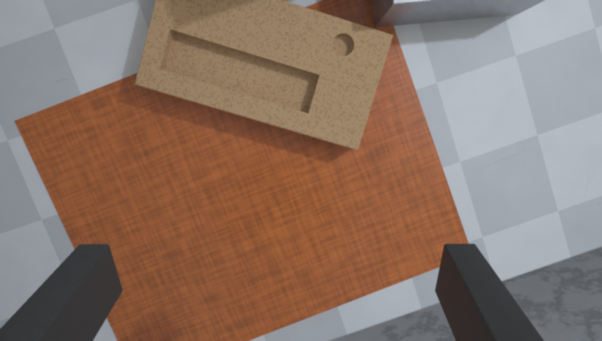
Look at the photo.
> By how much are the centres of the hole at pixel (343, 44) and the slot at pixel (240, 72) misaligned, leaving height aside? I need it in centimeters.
7 cm.
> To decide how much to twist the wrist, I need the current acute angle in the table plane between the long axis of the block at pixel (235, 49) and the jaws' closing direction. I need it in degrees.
17 deg.
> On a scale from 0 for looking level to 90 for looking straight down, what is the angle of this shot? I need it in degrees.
84 deg.
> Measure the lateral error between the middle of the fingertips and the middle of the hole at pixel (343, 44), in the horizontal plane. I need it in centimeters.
10 cm.
